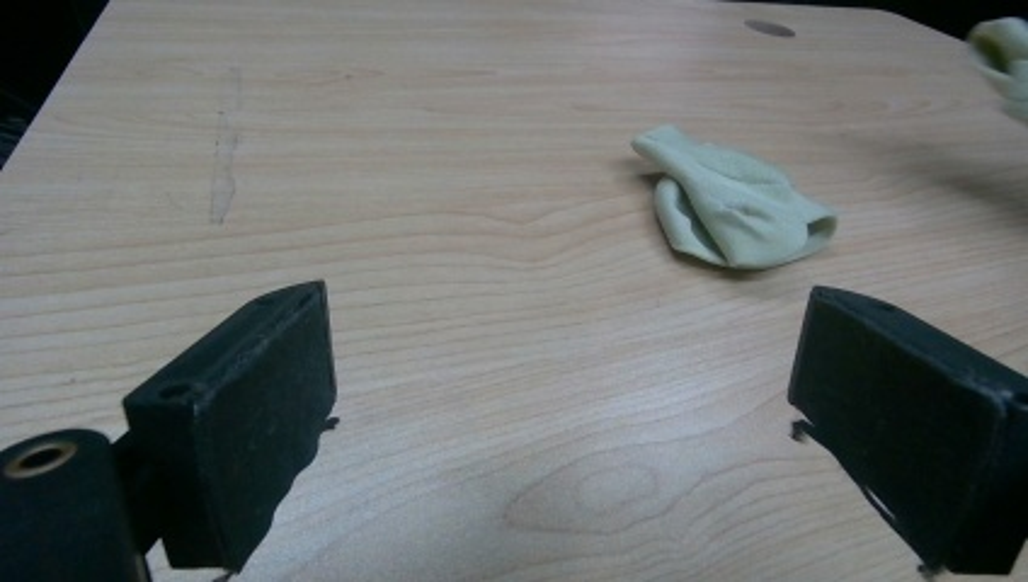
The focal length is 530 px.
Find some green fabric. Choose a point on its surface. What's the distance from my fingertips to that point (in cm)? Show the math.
Where the fingertips would meet: at (561, 321), depth ~ 11.2 cm
Green fabric: at (740, 221), depth ~ 20.9 cm
Ahead = object depth - fingertip depth = 20.9 - 11.2 = 9.7 cm
Right of the fingertips ~ 8.1 cm
Down from the fingertips ~ -3.4 cm
Distance = sqrt(ahead**2 + right**2 + down**2) = sqrt(9.7**2 + 8.1**2 + (-3.4)**2) = 13.1 cm
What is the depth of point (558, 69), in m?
0.364
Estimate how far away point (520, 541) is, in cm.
12.8
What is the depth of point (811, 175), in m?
0.293
